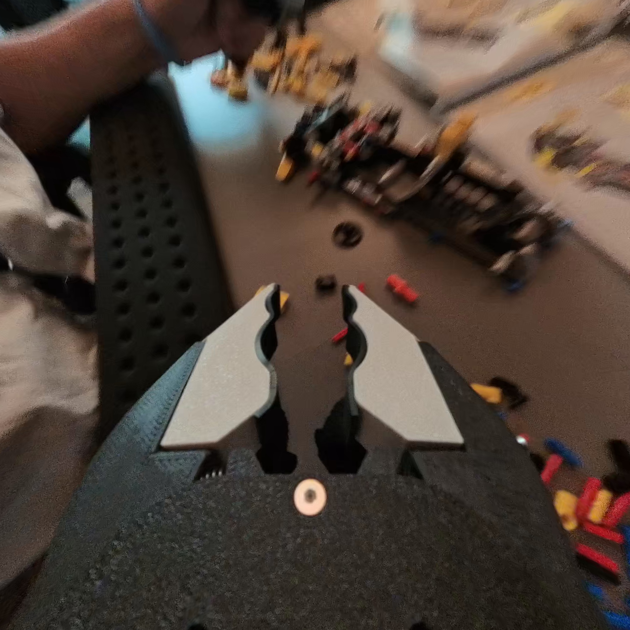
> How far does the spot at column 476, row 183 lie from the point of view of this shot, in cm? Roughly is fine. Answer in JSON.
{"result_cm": 18}
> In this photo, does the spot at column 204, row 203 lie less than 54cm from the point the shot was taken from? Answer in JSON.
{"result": true}
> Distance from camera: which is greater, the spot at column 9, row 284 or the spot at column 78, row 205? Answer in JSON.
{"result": "spot at column 78, row 205"}
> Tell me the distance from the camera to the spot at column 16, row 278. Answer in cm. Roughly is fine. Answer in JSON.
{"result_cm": 19}
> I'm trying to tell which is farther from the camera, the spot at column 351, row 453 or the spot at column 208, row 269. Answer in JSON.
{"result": "spot at column 208, row 269"}
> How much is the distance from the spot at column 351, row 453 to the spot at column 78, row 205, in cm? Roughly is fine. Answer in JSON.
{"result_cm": 49}
